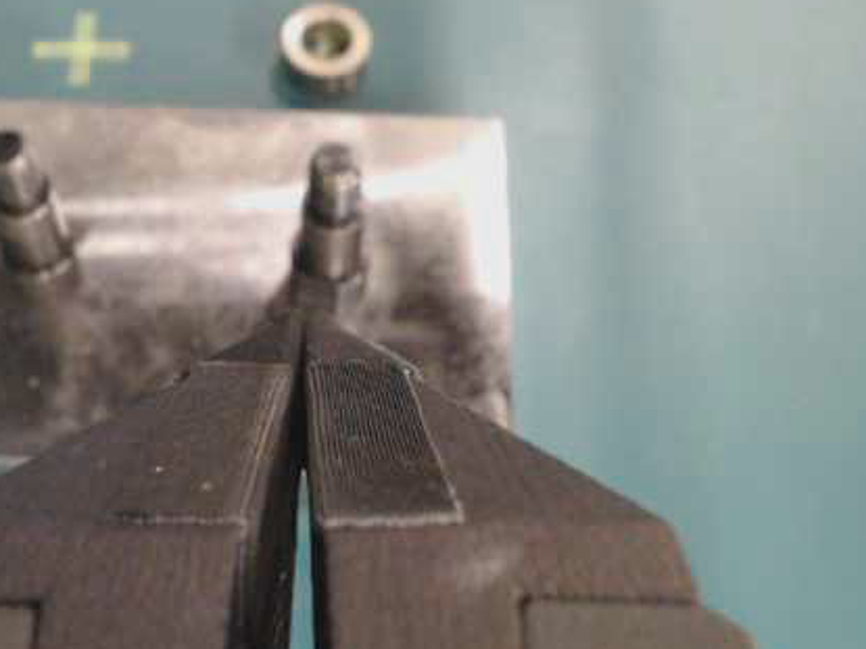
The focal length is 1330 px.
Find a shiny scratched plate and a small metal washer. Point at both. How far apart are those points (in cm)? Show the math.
Shiny scratched plate: at (178, 199), depth ≈ 33.6 cm
Small metal washer: at (326, 36), depth ≈ 38.1 cm
Difference across the image ≈ 6.3 cm
Depth difference = 38.1 - 33.6 = 4.5 cm
Straight-line distance = sqrt(difference across the image^2 + depth difference^2) = sqrt(6.3^2 + 4.5^2) = 7.7 cm
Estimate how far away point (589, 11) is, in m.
0.395
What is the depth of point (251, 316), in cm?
32.2
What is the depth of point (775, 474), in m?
0.330
